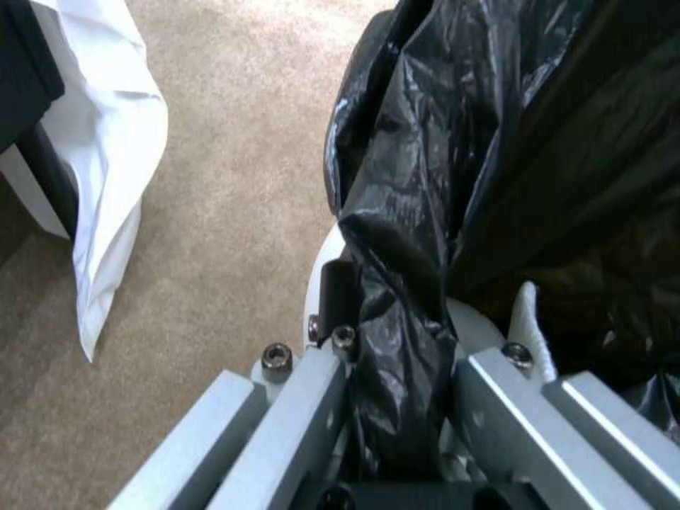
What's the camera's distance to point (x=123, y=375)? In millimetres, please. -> 389 millimetres.
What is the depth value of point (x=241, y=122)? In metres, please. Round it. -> 0.61 metres.
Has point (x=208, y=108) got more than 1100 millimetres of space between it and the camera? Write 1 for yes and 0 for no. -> 0
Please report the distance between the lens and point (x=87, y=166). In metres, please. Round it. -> 0.37 metres.
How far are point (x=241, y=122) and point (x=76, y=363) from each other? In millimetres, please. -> 369 millimetres.
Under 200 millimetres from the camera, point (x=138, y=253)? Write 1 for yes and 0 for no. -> 0
